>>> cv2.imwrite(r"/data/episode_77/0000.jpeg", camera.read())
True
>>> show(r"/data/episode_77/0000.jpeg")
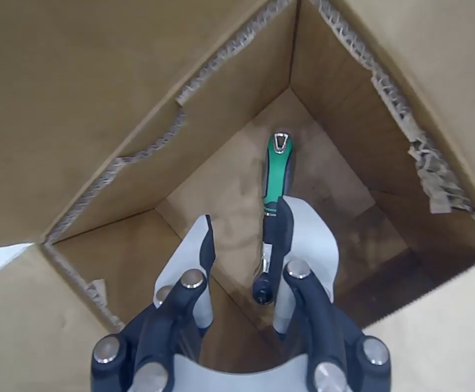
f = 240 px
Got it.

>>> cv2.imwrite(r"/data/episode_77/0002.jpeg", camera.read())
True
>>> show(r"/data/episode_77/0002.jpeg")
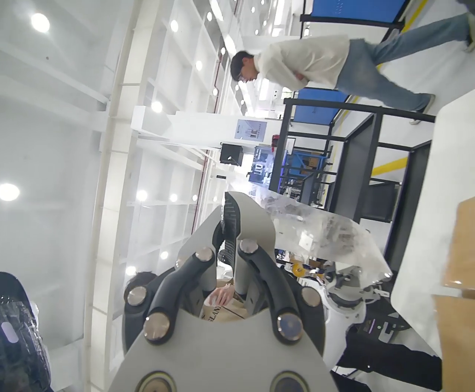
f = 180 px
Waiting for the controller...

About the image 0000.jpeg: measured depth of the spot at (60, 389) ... 156 millimeters
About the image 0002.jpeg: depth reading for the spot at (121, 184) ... 2770 millimeters
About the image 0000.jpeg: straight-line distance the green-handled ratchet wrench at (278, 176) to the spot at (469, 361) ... 210 millimeters
